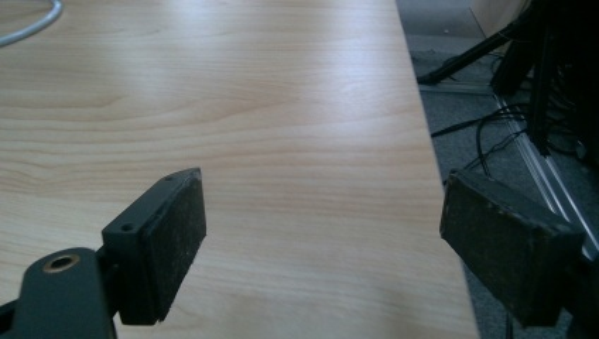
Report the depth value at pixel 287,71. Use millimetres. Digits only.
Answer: 225
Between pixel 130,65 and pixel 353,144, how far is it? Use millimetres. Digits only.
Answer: 183
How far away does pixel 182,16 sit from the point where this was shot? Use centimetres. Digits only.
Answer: 28.8
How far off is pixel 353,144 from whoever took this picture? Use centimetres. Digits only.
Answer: 17.6
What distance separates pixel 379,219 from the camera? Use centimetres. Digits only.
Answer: 14.4
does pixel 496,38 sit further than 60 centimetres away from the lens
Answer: Yes.
